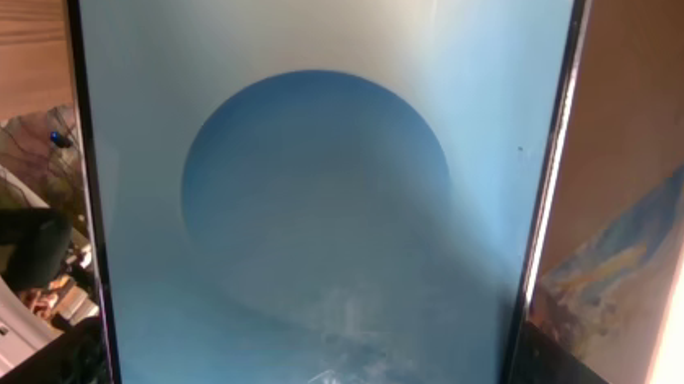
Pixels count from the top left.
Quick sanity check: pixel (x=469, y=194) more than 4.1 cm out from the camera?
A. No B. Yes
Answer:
B.
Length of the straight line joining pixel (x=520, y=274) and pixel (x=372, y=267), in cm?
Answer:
2.3 cm
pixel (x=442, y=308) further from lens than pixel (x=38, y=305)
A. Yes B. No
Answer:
B.
